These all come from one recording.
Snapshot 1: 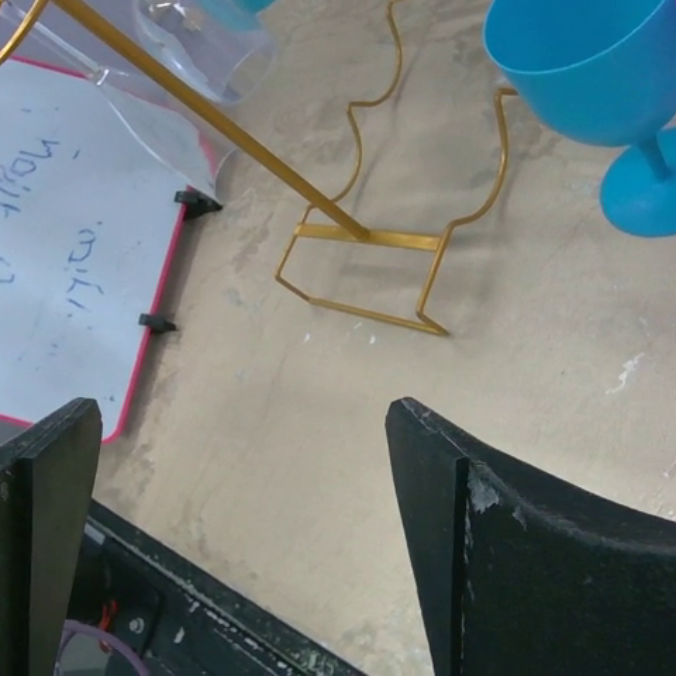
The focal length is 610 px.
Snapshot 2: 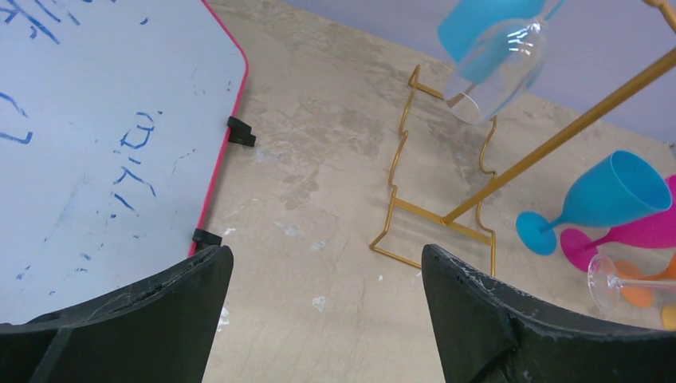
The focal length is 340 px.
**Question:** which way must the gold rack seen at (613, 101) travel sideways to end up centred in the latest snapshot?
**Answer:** Left

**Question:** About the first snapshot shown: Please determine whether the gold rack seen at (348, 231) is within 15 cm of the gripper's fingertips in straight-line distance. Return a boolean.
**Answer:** False

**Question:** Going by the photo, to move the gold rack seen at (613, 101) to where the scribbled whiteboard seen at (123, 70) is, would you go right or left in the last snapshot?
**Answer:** Left

